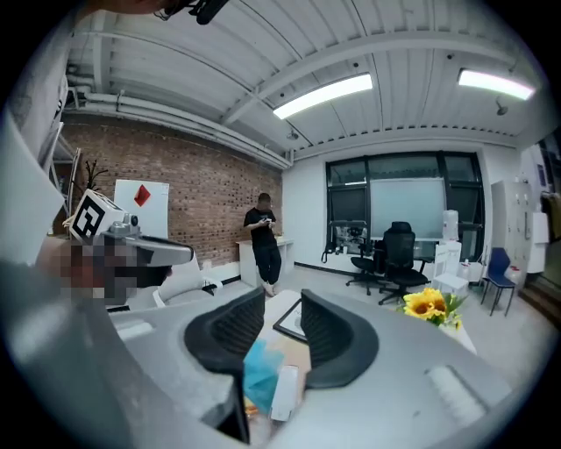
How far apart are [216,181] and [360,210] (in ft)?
9.805

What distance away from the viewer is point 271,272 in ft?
6.441

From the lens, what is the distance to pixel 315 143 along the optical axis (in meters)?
2.704

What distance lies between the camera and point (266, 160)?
2877 millimetres

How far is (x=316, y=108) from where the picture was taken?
1643 mm

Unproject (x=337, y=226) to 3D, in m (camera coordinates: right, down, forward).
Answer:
(1.310, 0.062, 3.013)

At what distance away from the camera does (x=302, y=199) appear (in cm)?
320.0

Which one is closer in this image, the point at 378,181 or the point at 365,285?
the point at 365,285

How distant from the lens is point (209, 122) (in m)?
1.460

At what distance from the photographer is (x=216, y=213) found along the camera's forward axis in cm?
211.4

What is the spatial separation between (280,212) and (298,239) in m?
0.874

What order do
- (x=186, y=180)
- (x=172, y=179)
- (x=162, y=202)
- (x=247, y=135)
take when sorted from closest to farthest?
(x=162, y=202), (x=172, y=179), (x=186, y=180), (x=247, y=135)

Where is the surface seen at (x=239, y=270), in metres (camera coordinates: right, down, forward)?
(-0.857, 0.939, 2.513)

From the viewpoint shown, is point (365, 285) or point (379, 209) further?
point (379, 209)

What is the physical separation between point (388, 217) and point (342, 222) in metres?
1.033

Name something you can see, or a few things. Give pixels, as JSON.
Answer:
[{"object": "white scrap", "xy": [286, 390]}, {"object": "blue trash", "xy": [260, 374]}]

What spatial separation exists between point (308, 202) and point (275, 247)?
1.573 meters

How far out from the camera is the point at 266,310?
473 millimetres
